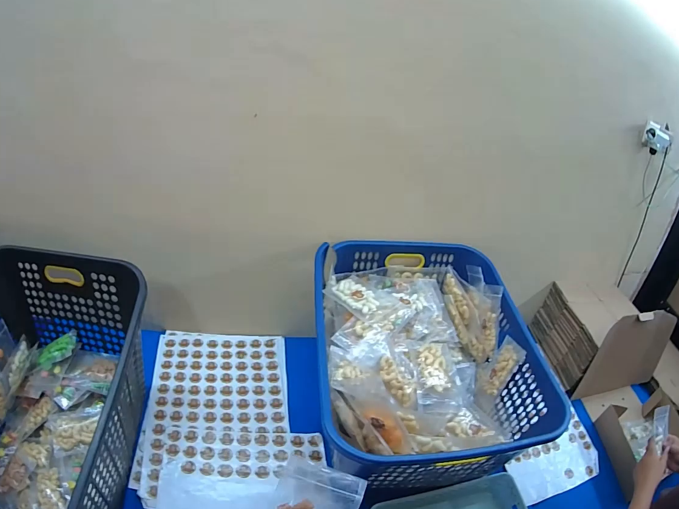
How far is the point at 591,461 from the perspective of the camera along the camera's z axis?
2.436 feet

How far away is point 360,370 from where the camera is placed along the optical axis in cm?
64.9

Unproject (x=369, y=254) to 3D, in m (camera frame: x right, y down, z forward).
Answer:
(0.073, 0.000, 0.897)

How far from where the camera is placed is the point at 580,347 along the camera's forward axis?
3.118 ft

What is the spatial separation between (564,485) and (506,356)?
1.448 ft

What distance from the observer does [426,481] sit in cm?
57.5

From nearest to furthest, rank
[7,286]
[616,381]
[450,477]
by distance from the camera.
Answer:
[450,477]
[616,381]
[7,286]

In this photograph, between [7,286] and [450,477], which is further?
[7,286]

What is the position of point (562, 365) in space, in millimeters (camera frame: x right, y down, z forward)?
(726, 368, 1015)

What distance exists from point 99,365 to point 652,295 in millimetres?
2101

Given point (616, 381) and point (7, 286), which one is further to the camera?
point (7, 286)

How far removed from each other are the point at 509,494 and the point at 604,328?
614 mm

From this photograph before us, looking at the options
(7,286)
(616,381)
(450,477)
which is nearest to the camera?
(450,477)

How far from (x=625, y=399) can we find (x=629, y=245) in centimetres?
56.1

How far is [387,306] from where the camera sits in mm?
760

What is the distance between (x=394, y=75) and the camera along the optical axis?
730 mm

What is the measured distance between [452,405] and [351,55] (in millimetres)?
741

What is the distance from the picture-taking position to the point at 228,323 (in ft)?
3.16

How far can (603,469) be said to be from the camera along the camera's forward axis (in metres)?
0.71

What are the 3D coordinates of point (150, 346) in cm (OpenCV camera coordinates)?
(-50.2, 25.4, 88.6)

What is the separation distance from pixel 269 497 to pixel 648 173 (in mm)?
1401

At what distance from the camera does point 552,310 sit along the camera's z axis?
1.11 meters
